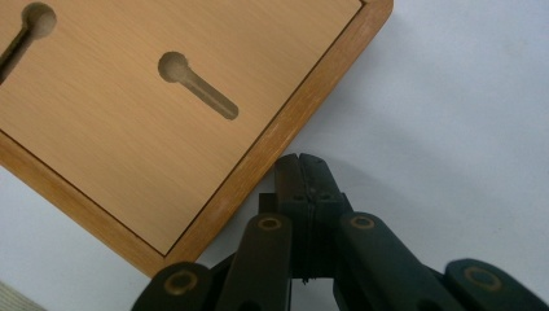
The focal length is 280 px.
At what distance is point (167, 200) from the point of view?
0.373 feet

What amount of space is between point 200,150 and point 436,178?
10.0 centimetres

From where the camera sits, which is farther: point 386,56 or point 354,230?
point 386,56

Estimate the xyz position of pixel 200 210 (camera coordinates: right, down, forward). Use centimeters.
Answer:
(-3.0, 2.2, 11.3)

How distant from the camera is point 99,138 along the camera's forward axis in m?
0.11

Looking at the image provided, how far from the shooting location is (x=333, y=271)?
0.253 feet

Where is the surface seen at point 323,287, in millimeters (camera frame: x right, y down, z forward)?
(21, 56, 120)

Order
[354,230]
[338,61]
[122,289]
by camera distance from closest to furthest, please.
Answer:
1. [354,230]
2. [338,61]
3. [122,289]

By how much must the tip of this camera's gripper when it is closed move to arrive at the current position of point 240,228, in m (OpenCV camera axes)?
(-0.024, 0.026, 0.011)

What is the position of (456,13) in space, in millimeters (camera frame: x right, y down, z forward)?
(76, -59, 117)

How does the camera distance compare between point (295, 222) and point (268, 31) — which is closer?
point (295, 222)

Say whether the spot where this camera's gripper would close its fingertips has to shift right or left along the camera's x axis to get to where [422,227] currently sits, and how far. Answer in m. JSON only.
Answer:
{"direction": "right", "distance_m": 0.055}

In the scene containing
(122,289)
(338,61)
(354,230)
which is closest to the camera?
(354,230)

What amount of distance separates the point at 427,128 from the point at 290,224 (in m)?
0.08

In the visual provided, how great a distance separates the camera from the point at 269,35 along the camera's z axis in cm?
10.5

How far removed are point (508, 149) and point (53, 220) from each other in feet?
0.65

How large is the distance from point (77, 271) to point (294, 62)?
12.8cm

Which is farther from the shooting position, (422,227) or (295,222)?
(422,227)

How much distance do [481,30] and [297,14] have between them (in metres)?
0.08

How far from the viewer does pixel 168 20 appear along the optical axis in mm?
108

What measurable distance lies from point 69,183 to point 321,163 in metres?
0.10

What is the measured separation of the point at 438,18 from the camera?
4.59 inches

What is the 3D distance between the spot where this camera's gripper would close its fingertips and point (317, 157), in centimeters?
1.4

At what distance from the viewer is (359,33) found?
102 millimetres

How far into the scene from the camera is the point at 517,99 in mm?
119

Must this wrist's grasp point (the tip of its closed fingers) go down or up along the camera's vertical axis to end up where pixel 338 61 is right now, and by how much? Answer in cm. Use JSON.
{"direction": "up", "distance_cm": 4.1}

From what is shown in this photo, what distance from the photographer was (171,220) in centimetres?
11.4
